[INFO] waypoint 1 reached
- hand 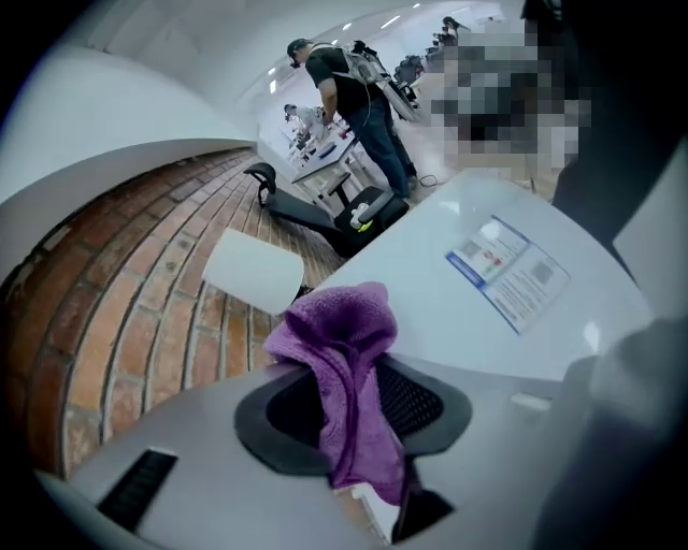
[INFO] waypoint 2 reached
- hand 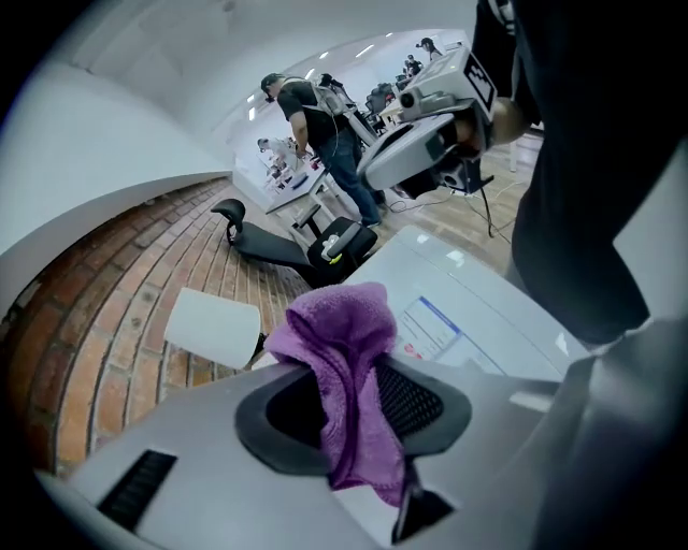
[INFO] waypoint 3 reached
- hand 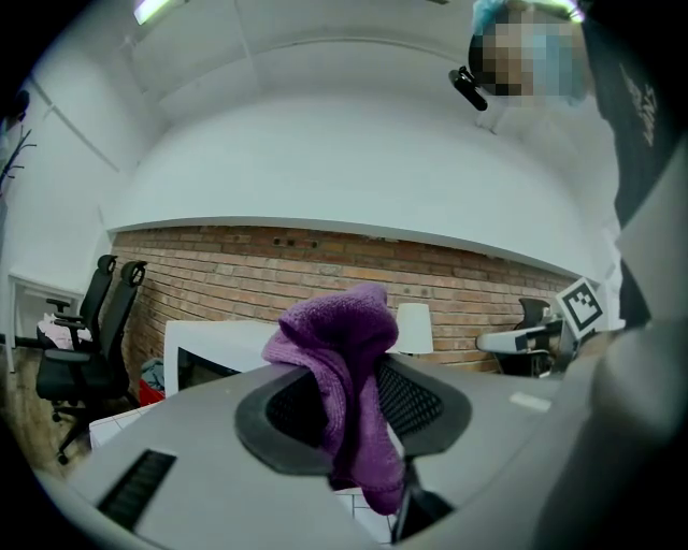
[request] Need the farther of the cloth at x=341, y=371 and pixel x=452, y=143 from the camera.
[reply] pixel x=452, y=143
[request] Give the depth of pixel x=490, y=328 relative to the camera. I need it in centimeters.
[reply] 66.2
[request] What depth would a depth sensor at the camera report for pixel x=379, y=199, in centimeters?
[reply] 66.6
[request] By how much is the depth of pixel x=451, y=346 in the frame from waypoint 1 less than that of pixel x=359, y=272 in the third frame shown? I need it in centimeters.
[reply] 62.7
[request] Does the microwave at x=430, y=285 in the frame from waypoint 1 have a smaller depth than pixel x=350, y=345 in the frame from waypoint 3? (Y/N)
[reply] N
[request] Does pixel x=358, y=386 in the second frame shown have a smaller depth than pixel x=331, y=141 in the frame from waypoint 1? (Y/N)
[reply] Y
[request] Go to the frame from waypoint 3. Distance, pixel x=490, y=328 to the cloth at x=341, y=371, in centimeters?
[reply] 97.7
